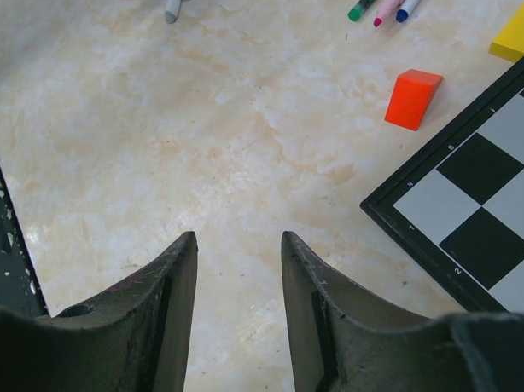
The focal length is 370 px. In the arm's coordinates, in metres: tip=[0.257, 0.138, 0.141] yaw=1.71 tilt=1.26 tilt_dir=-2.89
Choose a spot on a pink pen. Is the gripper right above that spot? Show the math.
Pink pen: at (388, 10)
Spot straight below the gripper: (300, 282)
Error right in the picture ≈ 0.085 m
Error up in the picture ≈ 0.204 m
Picture right, in the arm's axes = (cos(yaw), sin(yaw)) = (cos(1.71), sin(1.71)) = (-0.139, 0.990)
Picture up, in the arm's axes = (-sin(yaw), cos(yaw)) = (-0.990, -0.139)
Move = error right × picture right + error up × picture up = 0.085 × (-0.139, 0.990) + 0.204 × (-0.990, -0.139) = (-0.214, 0.056) m
New position = tip + move = (0.257, 0.138) + (-0.214, 0.056) = (0.043, 0.194) m
Distance to move = √((-0.214)² + 0.056²) = 0.221 m
Lined up (within 0.02 m)? 0.221 ≥ 0.02, so no
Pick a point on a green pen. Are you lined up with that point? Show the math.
Green pen: at (365, 4)
Spot straight below the gripper: (300, 282)
Error right in the picture ≈ 0.070 m
Error up in the picture ≈ 0.226 m
Picture right, in the arm's axes = (cos(yaw), sin(yaw)) = (cos(1.71), sin(1.71)) = (-0.139, 0.990)
Picture up, in the arm's axes = (-sin(yaw), cos(yaw)) = (-0.990, -0.139)
Move = error right × picture right + error up × picture up = 0.070 × (-0.139, 0.990) + 0.226 × (-0.990, -0.139) = (-0.233, 0.038) m
New position = tip + move = (0.257, 0.138) + (-0.233, 0.038) = (0.024, 0.176) m
Distance to move = √((-0.233)² + 0.038²) = 0.236 m
Lined up (within 0.02 m)? 0.236 ≥ 0.02, so no
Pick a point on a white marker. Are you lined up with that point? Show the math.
White marker: at (410, 2)
Spot straight below the gripper: (300, 282)
Error right in the picture ≈ 0.104 m
Error up in the picture ≈ 0.214 m
Picture right, in the arm's axes = (cos(yaw), sin(yaw)) = (cos(1.71), sin(1.71)) = (-0.139, 0.990)
Picture up, in the arm's axes = (-sin(yaw), cos(yaw)) = (-0.990, -0.139)
Move = error right × picture right + error up × picture up = 0.104 × (-0.139, 0.990) + 0.214 × (-0.990, -0.139) = (-0.226, 0.073) m
New position = tip + move = (0.257, 0.138) + (-0.226, 0.073) = (0.031, 0.211) m
Distance to move = √((-0.226)² + 0.073²) = 0.237 m
Lined up (within 0.02 m)? 0.237 ≥ 0.02, so no
